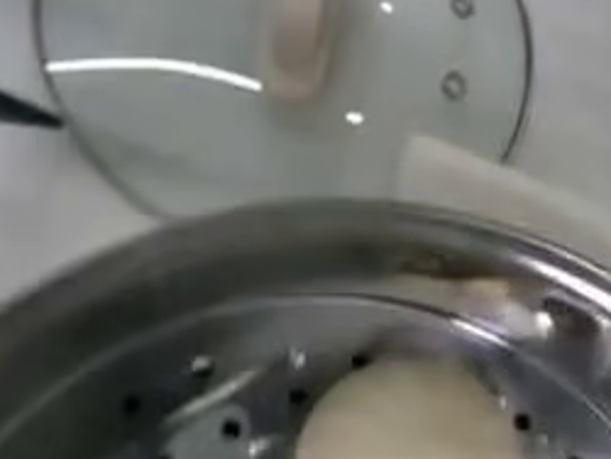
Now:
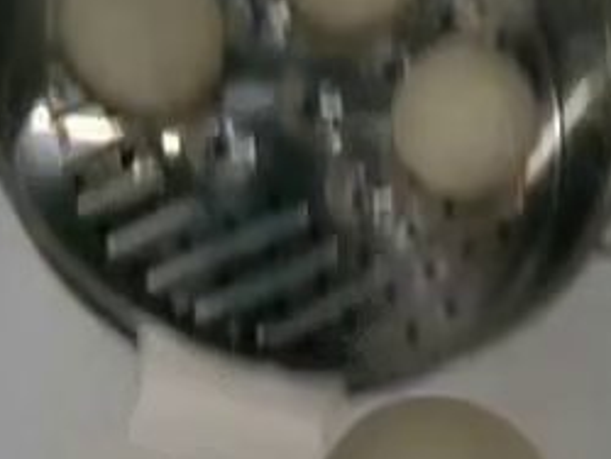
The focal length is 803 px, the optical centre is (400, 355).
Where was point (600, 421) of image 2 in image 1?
out of view
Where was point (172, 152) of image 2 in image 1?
out of view
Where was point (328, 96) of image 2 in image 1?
out of view
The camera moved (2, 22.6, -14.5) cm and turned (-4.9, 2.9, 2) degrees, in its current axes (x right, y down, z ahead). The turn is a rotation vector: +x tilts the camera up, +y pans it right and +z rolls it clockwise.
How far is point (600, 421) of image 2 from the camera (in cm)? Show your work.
Same point in image 1: out of view, so can't triangulate
Depth by eye ≈ 58.2 cm
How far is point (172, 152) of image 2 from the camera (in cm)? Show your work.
Same point in image 1: out of view, so can't triangulate
Depth by eye ≈ 38.3 cm
